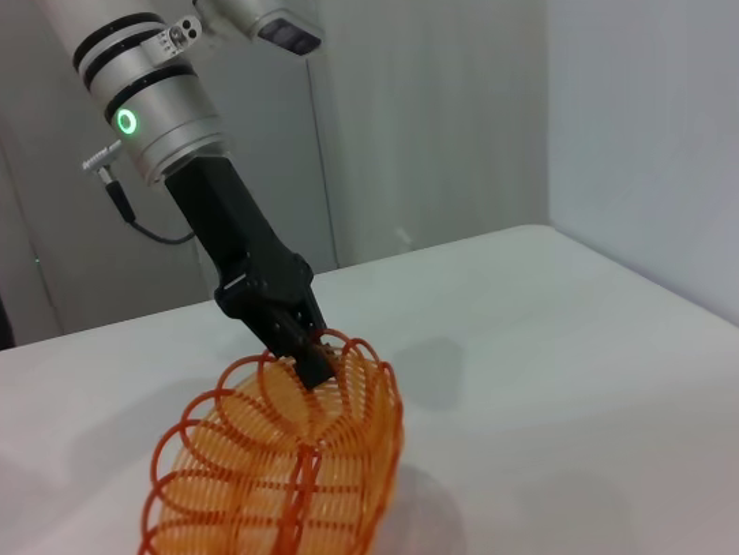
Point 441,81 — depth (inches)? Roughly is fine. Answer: Approximately 53 inches
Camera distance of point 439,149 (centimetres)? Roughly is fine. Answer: Approximately 142 centimetres
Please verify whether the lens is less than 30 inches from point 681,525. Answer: Yep
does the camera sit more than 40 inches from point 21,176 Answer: Yep
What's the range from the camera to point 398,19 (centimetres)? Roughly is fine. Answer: Approximately 144 centimetres
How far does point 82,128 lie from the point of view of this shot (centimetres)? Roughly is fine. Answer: Approximately 179 centimetres
